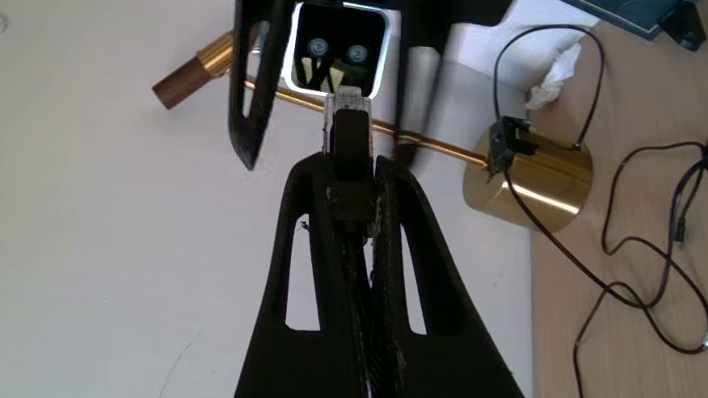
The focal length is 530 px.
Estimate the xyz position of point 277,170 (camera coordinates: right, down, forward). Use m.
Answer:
(-0.096, -0.035, 0.647)

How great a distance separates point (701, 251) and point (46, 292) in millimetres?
599

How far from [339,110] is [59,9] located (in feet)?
2.248

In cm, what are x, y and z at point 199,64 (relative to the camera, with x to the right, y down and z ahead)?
(-18.8, -16.3, 61.9)

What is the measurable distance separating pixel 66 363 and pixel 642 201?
0.586 metres

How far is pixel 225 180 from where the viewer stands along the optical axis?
0.618 meters

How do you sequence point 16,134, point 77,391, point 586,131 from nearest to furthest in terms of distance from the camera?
point 77,391 → point 16,134 → point 586,131

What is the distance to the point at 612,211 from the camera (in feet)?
1.966

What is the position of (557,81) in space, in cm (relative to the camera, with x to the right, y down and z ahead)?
(28.6, -16.8, 77.8)

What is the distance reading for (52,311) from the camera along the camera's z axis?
0.484m

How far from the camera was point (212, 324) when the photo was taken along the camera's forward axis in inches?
20.87

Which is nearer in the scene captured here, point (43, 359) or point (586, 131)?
point (43, 359)

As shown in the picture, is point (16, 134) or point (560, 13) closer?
point (16, 134)

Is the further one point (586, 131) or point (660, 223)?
point (586, 131)

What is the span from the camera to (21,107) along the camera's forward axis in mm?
570

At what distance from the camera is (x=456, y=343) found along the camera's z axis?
0.271ft

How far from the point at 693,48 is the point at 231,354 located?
1.837ft

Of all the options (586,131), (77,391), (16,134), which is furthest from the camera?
(586,131)

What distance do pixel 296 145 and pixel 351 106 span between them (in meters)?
0.556

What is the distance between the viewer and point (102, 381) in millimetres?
470

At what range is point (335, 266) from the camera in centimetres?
9.7

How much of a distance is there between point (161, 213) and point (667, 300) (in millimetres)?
504

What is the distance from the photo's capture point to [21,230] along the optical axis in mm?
509
